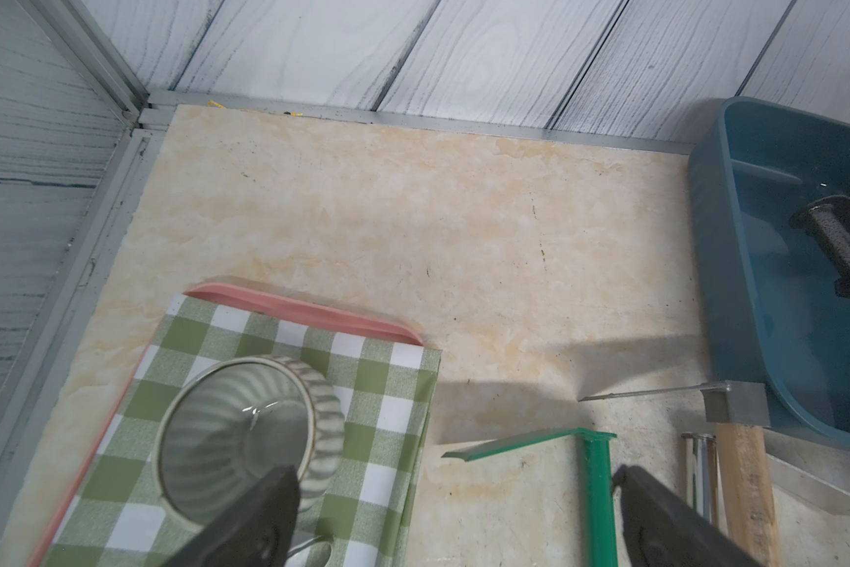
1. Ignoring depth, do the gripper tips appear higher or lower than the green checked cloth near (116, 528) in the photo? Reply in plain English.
The gripper tips are higher in the photo.
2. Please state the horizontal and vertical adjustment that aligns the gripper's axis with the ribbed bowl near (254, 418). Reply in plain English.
The alignment correction needed for the ribbed bowl near (254, 418) in the tool frame is 14.6cm to the left and 10.8cm down.
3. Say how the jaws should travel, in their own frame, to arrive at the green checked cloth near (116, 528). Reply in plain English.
About 21.6cm to the left, 14.0cm down and 6.3cm forward.
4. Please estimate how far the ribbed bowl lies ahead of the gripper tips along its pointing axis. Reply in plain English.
Around 12.0cm forward.
